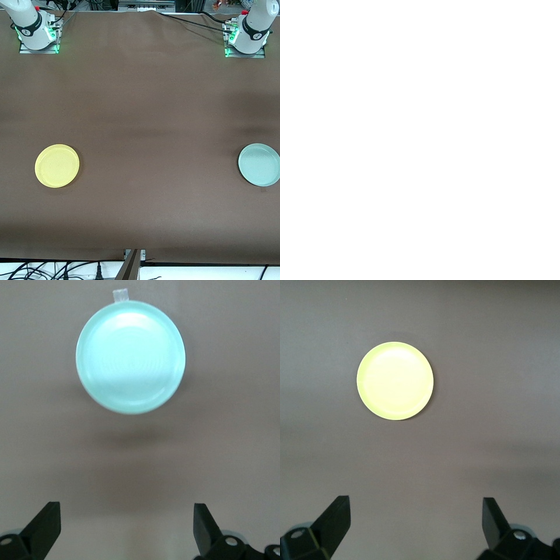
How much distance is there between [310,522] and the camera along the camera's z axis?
62.7 centimetres

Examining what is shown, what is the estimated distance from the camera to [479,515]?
0.57 metres

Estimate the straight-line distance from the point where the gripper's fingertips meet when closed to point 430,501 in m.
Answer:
0.45

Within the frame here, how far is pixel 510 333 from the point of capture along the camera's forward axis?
1.706ft

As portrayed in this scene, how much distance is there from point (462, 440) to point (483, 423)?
0.07 metres

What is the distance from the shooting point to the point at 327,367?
1.884ft

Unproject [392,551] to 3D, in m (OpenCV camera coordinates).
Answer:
(-0.074, 0.356, 0.611)

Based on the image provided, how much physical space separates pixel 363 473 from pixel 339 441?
0.342 feet

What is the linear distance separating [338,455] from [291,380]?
222mm

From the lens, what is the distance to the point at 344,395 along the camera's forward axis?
578 mm

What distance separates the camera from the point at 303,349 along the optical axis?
57.5cm

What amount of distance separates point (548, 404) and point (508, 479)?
0.696 ft

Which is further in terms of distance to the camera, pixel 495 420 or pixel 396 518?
pixel 396 518

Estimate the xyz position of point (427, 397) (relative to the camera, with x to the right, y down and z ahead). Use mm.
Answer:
(20, -55, 545)

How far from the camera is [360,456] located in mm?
592

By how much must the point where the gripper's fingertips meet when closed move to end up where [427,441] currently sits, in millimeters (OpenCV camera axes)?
(21, -5, 405)

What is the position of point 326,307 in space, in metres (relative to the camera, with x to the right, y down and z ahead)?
(-0.226, -0.272, 0.557)

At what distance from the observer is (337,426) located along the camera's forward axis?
58.9cm

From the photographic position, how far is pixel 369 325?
0.55 meters

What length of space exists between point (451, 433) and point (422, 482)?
0.15 m

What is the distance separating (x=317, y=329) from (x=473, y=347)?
1.259 ft

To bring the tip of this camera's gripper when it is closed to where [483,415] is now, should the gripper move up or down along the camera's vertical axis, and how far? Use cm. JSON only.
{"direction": "up", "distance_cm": 7.1}

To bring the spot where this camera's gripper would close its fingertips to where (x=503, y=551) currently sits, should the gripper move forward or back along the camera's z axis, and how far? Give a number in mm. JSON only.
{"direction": "back", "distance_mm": 73}

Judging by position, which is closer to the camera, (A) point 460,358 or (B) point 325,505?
(A) point 460,358
